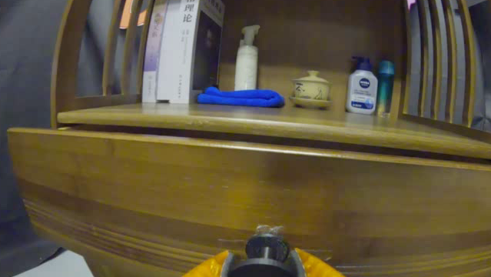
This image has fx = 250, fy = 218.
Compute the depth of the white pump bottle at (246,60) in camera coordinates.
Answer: Roughly 480 mm from the viewpoint.
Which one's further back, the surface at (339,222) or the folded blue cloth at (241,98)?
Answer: Looks like the folded blue cloth at (241,98).
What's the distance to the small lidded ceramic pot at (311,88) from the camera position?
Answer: 441 mm or so.
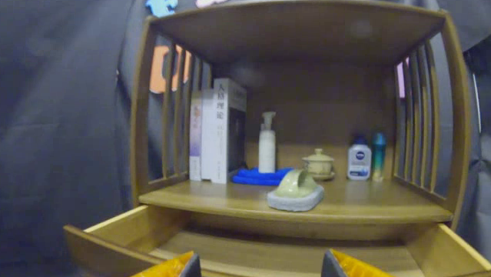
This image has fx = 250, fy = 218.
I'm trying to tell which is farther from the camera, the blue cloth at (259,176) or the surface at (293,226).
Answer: The blue cloth at (259,176) is further away.
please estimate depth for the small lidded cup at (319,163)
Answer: Close to 575 mm.
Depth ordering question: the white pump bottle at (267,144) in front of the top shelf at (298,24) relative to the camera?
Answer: Nope
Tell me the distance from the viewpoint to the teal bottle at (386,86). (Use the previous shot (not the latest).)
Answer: It's about 463 mm away.
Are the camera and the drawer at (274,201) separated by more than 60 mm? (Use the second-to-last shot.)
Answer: Yep
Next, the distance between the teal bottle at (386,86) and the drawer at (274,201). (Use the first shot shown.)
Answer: Estimated: 469 mm.
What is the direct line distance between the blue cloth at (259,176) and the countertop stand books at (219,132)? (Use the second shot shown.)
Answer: I'd say 144 mm.
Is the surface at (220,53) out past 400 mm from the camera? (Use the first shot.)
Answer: Yep
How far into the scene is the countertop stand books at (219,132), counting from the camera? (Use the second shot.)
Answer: 557 mm.
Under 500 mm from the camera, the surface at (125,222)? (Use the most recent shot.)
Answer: Yep
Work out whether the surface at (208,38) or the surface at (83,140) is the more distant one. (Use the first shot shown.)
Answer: Farther: the surface at (208,38)
